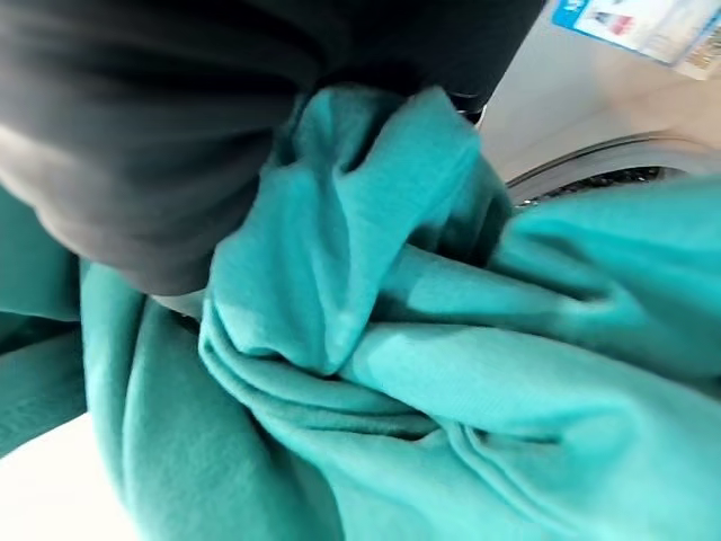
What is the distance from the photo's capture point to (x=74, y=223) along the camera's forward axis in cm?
7.8

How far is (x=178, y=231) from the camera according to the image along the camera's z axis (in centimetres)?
8.1

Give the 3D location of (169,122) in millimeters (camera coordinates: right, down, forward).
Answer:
(-30, -29, 62)

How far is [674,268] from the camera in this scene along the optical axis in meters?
0.077

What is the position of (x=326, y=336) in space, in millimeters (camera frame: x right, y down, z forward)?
(-3, 10, 73)

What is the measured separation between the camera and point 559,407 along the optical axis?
0.071 metres

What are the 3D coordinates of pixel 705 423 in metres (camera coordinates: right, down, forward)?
(0.072, 0.027, 0.069)

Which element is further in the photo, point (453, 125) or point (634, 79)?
point (634, 79)

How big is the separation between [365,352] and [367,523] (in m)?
0.038

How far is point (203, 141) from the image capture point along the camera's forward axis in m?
0.070

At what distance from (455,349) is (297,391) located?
32 millimetres

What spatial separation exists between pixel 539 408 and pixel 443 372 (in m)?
0.020

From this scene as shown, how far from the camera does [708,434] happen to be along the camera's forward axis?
2.69 inches

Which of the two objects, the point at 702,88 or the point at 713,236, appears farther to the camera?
the point at 702,88

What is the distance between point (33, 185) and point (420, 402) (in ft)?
0.289

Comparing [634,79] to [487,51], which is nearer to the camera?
[487,51]

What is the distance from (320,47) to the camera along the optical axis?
0.068 m

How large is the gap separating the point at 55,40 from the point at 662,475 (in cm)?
13.0

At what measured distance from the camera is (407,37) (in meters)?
0.066

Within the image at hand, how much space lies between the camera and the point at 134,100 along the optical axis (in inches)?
2.28

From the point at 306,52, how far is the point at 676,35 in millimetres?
260
